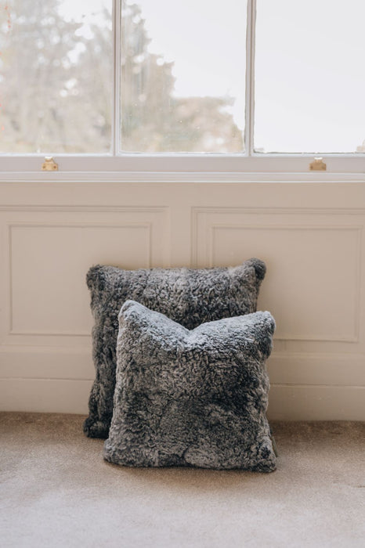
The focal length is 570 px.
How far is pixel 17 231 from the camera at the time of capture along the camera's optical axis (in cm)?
193

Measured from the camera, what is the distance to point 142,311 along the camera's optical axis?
5.17ft

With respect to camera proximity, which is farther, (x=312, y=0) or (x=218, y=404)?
(x=312, y=0)

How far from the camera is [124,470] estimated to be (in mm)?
1484

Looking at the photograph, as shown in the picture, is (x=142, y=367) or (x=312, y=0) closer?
(x=142, y=367)

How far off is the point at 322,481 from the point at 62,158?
1.34 meters

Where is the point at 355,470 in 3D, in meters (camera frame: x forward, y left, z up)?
(1.51, -0.46, -0.52)

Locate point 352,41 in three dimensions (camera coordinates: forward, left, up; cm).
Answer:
(196, -58, 80)

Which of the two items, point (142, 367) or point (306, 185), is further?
point (306, 185)

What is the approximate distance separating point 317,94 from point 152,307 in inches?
37.4

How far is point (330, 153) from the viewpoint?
2.00 meters

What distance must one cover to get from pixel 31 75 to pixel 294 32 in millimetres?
930

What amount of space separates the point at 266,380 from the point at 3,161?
1216 millimetres

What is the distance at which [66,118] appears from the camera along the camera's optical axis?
6.68 ft

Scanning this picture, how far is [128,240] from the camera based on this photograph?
1896mm

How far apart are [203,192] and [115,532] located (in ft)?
3.49

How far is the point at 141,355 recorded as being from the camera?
1.51 metres

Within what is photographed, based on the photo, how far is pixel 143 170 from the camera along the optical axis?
6.59 ft

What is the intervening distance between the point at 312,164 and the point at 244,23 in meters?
0.54

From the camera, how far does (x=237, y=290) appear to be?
67.8 inches

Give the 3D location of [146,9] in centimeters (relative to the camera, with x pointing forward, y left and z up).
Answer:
(198, 13, 92)
